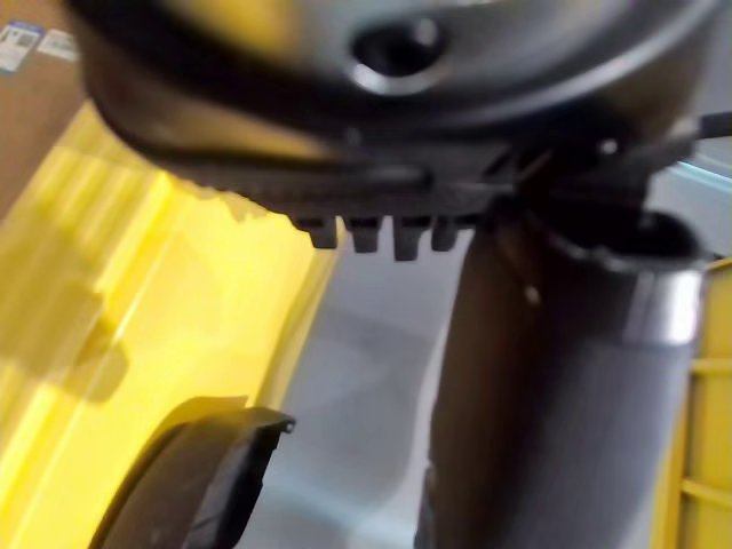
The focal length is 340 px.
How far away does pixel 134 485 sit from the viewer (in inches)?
7.21

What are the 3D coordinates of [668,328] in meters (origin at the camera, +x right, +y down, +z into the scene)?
(0.035, 0.004, 0.041)

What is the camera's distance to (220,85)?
1.67 inches

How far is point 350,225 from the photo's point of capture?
10.0 cm

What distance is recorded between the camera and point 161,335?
171 mm

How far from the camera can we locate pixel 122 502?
0.587ft

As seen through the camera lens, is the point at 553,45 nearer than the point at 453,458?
Yes

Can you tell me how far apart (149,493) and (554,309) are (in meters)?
0.220

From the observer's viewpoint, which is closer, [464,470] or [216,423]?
[464,470]

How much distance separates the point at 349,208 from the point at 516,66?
39 mm

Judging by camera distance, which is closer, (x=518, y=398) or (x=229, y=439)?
(x=518, y=398)

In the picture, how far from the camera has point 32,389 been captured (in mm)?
113

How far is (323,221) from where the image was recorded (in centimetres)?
9.3

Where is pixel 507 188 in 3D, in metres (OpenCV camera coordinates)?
(0.021, -0.017, 0.056)

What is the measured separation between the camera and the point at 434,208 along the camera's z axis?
0.067 meters

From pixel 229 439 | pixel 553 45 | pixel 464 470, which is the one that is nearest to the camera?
pixel 553 45

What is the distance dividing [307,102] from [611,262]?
0.140 ft

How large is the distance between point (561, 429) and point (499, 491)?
1.6cm

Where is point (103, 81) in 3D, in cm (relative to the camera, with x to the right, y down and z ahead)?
(-3.6, -2.8, 4.4)

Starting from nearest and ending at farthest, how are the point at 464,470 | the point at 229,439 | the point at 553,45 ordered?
the point at 553,45
the point at 464,470
the point at 229,439

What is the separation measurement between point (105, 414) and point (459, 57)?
186mm

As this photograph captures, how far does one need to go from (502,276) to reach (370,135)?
0.028m

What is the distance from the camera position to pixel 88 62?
0.143ft
